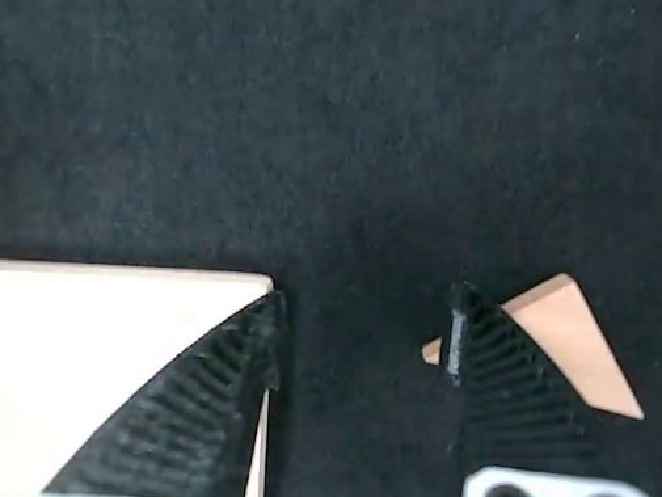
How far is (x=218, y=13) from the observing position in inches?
4.89

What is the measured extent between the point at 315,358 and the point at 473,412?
0.159 ft

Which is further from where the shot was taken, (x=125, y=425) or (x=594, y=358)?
(x=594, y=358)

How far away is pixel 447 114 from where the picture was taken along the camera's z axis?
4.95 inches

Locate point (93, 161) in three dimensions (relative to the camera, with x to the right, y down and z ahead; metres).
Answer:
(-0.052, -0.019, 0.131)

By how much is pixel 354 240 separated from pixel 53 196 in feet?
0.22

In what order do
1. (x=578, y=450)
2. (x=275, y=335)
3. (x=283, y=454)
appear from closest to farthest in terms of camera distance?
1. (x=578, y=450)
2. (x=275, y=335)
3. (x=283, y=454)

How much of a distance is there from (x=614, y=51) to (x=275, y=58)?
0.07 m

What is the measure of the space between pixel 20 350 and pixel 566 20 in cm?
13.9

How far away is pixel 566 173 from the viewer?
0.416ft

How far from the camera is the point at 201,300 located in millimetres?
132

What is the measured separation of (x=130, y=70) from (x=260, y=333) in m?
0.06

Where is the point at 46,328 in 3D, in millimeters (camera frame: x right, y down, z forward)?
(-64, 18, 136)

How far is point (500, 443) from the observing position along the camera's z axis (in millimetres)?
89

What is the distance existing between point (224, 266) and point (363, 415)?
0.153 feet

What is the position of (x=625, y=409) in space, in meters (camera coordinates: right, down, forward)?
(0.063, 0.034, 0.128)

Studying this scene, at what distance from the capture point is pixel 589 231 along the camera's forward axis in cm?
12.9

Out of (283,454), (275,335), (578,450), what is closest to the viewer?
(578,450)

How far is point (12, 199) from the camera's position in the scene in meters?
0.13

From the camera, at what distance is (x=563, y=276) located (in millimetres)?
129

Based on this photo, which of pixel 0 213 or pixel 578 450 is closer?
pixel 578 450

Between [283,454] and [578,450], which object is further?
[283,454]

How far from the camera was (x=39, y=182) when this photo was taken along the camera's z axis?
0.434ft
